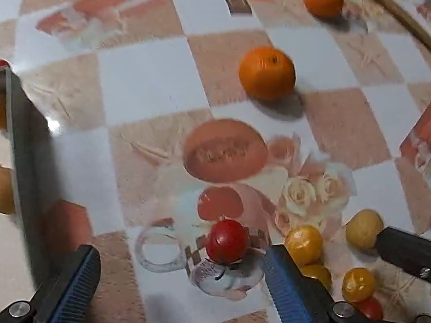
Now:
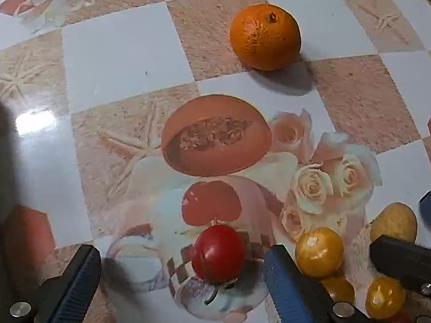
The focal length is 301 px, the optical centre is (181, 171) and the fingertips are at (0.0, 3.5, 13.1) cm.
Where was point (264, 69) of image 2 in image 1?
[265, 99]
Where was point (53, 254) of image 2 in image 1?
[91, 240]
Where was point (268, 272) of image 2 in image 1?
[268, 270]
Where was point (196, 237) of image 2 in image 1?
[209, 228]
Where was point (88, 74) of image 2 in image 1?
[122, 94]
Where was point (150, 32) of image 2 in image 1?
[172, 63]
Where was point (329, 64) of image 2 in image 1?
[318, 95]
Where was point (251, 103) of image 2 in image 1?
[253, 126]
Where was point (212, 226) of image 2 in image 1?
[221, 221]
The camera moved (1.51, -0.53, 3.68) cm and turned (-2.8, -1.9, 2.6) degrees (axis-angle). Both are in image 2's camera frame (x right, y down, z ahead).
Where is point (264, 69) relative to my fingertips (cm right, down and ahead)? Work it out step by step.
In image 1: (265, 99)
Lens distortion: too large to triangulate
Estimated depth ≈ 14.3 cm
Right of the camera ≈ 4.2 cm
Down from the camera ≈ -5.2 cm
Offset = (right, down, depth) - fingertips = (4.2, -5.2, 14.3) - (0.0, 3.5, 13.1) = (4.2, -8.7, 1.2) cm
Is that point where the fingertips would close? no
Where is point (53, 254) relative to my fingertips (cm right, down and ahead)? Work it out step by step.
In image 1: (91, 240)
Lens distortion: too large to triangulate
Estimated depth ≈ 12.5 cm
Right of the camera ≈ -5.8 cm
Down from the camera ≈ 3.8 cm
Offset = (right, down, depth) - fingertips = (-5.8, 3.8, 12.5) - (0.0, 3.5, 13.1) = (-5.8, 0.3, -0.6) cm
Is that point where the fingertips would close? no
